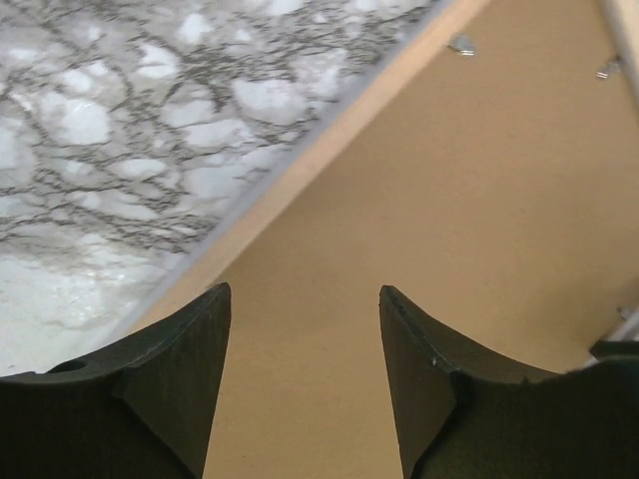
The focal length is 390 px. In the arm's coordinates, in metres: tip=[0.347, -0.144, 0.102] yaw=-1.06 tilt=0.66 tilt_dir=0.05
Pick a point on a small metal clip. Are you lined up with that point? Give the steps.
Small metal clip: pixel (460, 44)
Where the gripper would land if lowered straight down: (263, 239)
Offset right in the image ~ 0.122 m
Offset up in the image ~ 0.108 m
Image right, in the arm's axes = (cos(yaw), sin(yaw)) = (cos(-1.06), sin(-1.06)) = (0.489, -0.872)
Image up, in the arm's axes = (-sin(yaw), cos(yaw)) = (0.872, 0.489)
Move = offset right * image right + offset up * image up = 0.122 * (0.489, -0.872) + 0.108 * (0.872, 0.489) = (0.154, -0.054) m
New position = tip + move = (0.347, -0.144) + (0.154, -0.054) = (0.501, -0.198) m
Distance to move = sqrt(0.154**2 + (-0.054)**2) = 0.163 m
Lined up (within 0.02 m)? 0.163 >= 0.02, so no
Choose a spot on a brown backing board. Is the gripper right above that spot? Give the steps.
Brown backing board: pixel (484, 197)
Where the gripper would land if lowered straight down: (263, 239)
Offset right in the image ~ 0.150 m
Offset up in the image ~ 0.017 m
Image right, in the arm's axes = (cos(yaw), sin(yaw)) = (cos(-1.06), sin(-1.06)) = (0.489, -0.872)
Image up, in the arm's axes = (-sin(yaw), cos(yaw)) = (0.872, 0.489)
Move = offset right * image right + offset up * image up = 0.150 * (0.489, -0.872) + 0.017 * (0.872, 0.489) = (0.088, -0.122) m
New position = tip + move = (0.347, -0.144) + (0.088, -0.122) = (0.435, -0.266) m
Distance to move = sqrt(0.088**2 + (-0.122)**2) = 0.150 m
Lined up (within 0.02 m)? 0.150 >= 0.02, so no
